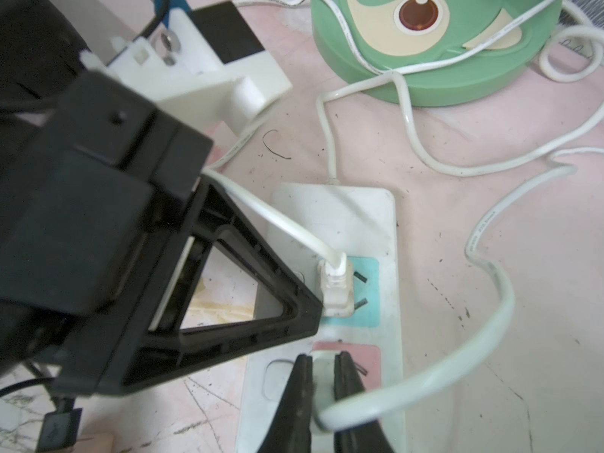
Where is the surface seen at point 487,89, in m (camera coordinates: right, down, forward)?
(0.151, -0.103, 0.194)

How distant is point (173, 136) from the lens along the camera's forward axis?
0.244ft

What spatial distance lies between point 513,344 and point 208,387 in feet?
0.606

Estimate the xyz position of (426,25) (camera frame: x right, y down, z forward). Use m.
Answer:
(0.100, -0.150, 0.196)

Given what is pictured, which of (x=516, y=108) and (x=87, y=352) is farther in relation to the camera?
(x=516, y=108)

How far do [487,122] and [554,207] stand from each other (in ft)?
0.262

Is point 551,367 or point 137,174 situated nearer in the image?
point 137,174

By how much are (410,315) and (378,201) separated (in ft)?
0.231

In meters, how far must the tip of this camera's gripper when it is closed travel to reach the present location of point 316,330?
0.025

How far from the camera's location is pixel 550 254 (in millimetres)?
162

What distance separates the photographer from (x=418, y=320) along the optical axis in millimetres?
155

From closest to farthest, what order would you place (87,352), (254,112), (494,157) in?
1. (87,352)
2. (254,112)
3. (494,157)

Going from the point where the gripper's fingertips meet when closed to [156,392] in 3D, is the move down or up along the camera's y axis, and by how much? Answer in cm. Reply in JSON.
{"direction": "down", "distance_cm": 4.0}

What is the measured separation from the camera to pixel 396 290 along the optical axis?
134mm

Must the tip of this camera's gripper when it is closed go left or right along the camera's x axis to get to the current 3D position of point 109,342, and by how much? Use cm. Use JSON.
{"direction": "left", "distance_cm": 5.6}

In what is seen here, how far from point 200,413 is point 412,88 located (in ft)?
0.823

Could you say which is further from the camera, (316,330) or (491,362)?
(491,362)

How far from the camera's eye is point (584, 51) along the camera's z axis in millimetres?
215

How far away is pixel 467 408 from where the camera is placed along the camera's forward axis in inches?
5.44

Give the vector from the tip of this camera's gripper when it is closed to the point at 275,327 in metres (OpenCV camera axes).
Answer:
(-0.018, -0.011, 0.010)

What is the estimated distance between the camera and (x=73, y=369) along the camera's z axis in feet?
0.214

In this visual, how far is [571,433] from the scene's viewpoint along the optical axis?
0.426ft

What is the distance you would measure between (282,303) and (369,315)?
1.82 inches

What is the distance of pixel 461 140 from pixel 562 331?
0.456ft

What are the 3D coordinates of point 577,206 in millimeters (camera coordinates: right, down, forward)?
(202, -14, 171)

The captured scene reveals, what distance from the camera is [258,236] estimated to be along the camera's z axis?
98mm

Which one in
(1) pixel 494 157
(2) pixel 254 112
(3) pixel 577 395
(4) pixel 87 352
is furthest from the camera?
(1) pixel 494 157
